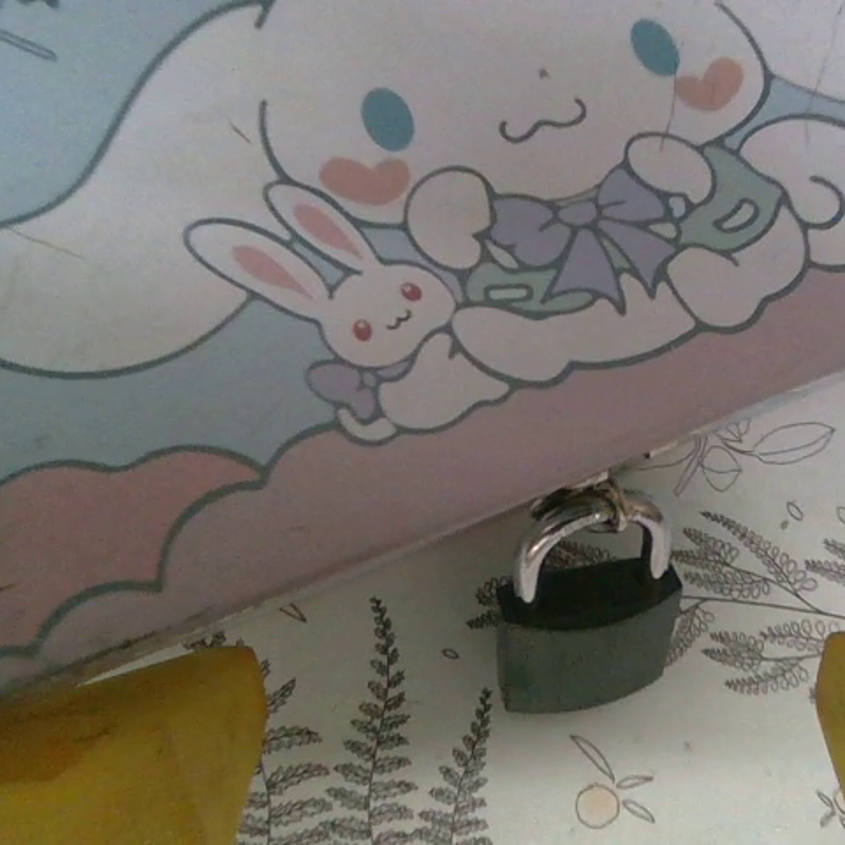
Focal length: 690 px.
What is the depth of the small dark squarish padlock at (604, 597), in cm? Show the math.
Real size ~ 3.1 cm
Endpoints: (499, 597), (678, 597)
Size in pixels = 678 - 499 = 179 px
Depth = focal length * real size / size in pixels = 690 * 3.1 / 179 = 11.9 cm
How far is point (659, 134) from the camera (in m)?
0.082
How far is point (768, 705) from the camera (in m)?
0.141
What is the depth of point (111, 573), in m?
0.063
